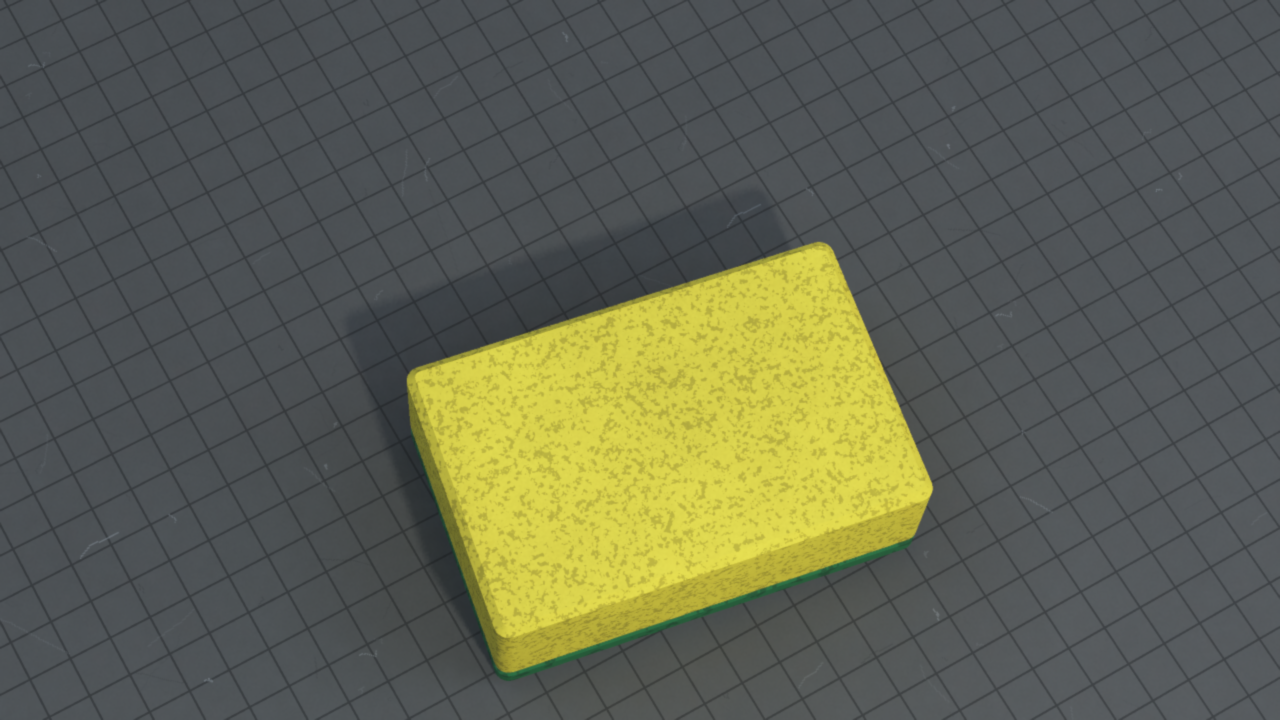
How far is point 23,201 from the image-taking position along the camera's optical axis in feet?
2.337

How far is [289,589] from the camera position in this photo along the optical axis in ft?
2.217

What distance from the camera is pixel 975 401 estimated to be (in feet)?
2.305

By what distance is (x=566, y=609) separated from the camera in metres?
0.638

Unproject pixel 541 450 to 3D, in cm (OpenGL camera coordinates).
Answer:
(-2.3, -2.1, -65.2)

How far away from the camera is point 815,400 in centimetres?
66.0

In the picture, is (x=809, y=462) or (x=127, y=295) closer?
(x=809, y=462)

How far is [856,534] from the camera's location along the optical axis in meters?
0.660

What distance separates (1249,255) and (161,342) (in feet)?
0.907

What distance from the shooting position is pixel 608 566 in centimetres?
64.2

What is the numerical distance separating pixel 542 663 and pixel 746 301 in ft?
0.322

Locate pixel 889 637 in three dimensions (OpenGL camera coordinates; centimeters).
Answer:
(6.0, -6.7, -67.8)

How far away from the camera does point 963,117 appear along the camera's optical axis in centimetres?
73.3

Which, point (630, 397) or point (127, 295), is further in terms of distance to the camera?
point (127, 295)

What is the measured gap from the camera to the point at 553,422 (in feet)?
2.150

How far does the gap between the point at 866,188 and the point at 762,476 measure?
10.5cm

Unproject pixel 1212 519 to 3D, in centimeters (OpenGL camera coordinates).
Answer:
(14.1, -3.9, -69.3)

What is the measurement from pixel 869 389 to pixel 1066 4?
14.5 centimetres

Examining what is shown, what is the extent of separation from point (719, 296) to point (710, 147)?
0.070 m

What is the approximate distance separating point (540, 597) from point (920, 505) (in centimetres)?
9.2
